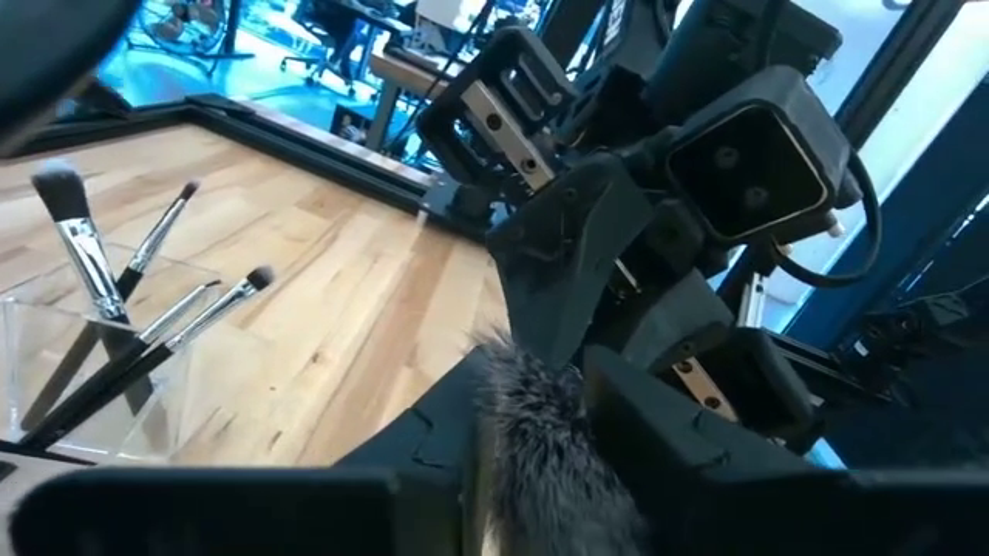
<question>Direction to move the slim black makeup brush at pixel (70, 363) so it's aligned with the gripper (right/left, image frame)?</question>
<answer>right</answer>
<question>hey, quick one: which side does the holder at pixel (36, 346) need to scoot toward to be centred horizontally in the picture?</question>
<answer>right</answer>
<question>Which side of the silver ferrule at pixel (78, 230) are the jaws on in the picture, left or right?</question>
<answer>right</answer>
